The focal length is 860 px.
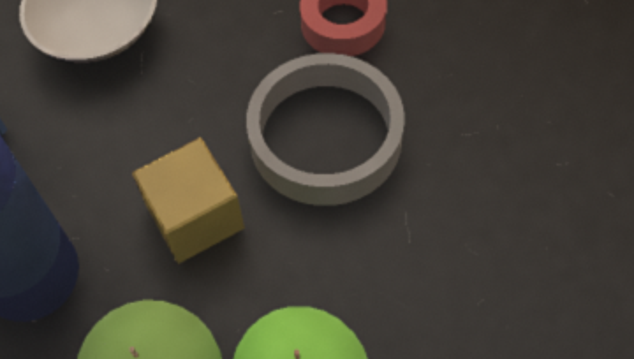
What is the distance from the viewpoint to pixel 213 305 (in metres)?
0.481

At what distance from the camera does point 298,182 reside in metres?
0.488

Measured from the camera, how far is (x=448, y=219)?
0.503 m

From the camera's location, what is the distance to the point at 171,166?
47.2cm

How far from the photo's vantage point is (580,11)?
56.8 cm
